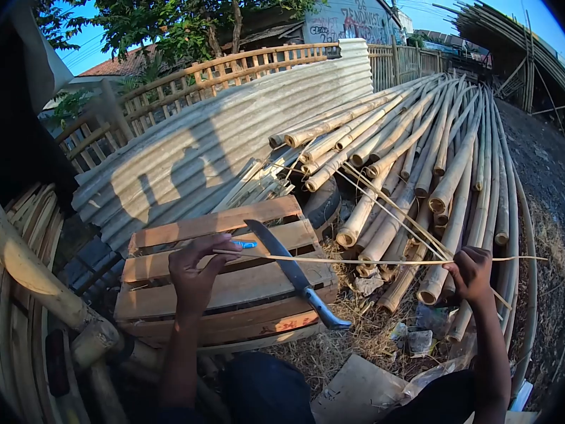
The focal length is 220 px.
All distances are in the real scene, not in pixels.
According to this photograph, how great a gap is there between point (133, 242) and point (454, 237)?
116.5 centimetres

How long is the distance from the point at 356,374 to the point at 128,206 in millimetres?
1199

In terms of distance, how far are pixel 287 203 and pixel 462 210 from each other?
0.768 metres

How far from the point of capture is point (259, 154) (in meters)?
1.238

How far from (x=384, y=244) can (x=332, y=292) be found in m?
0.344

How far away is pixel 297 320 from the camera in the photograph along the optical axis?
552mm

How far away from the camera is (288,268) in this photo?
49.0cm

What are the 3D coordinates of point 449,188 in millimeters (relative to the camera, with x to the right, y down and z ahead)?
(653, -88, 659)

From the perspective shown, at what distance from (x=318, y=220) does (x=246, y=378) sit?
2.237ft

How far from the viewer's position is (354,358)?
2.012 feet

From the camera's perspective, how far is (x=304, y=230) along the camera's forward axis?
0.578 meters

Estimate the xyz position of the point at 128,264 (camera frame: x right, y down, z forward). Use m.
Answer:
(-0.462, 0.161, 0.520)

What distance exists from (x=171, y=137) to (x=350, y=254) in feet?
3.245

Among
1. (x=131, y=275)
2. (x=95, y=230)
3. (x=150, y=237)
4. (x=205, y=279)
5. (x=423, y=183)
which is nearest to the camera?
(x=205, y=279)

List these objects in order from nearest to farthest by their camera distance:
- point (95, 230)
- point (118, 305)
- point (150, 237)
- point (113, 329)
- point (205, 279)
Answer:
point (205, 279) → point (113, 329) → point (118, 305) → point (150, 237) → point (95, 230)

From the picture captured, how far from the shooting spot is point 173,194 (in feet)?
3.308

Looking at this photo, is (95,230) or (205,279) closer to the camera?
(205,279)

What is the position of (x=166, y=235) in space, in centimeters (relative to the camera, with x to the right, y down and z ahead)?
(-36.0, 7.5, 60.5)

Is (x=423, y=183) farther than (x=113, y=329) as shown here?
Yes

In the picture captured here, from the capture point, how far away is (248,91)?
1.054 m

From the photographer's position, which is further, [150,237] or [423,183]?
[423,183]

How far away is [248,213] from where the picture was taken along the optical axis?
659 mm

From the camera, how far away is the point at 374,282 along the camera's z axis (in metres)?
0.787
